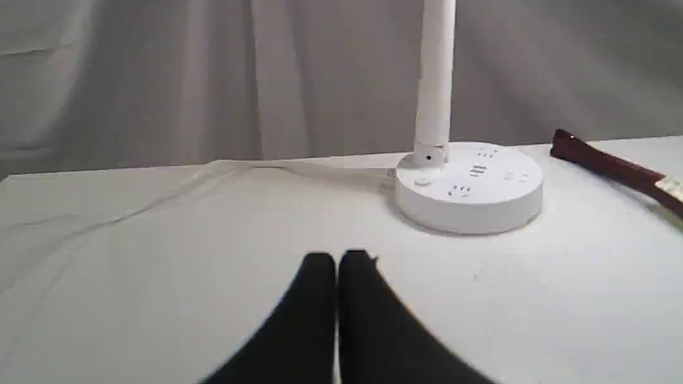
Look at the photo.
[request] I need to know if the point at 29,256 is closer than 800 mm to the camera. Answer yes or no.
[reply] Yes.
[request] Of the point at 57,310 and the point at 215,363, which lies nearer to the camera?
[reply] Of the point at 57,310 and the point at 215,363, the lower depth value goes to the point at 215,363.
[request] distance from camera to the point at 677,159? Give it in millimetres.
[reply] The estimated depth of the point at 677,159 from the camera is 642 mm.
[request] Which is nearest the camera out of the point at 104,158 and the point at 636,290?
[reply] Out of the point at 104,158 and the point at 636,290, closest to the camera is the point at 636,290.
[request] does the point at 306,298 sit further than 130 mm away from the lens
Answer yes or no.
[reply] No.
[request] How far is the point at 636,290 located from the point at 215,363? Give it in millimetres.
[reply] The Euclidean distance from the point at 636,290 to the point at 215,363 measures 319 mm.
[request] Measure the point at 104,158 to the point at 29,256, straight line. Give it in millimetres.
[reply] Measured in 3D, the distance from the point at 104,158 to the point at 29,256 is 1073 mm.
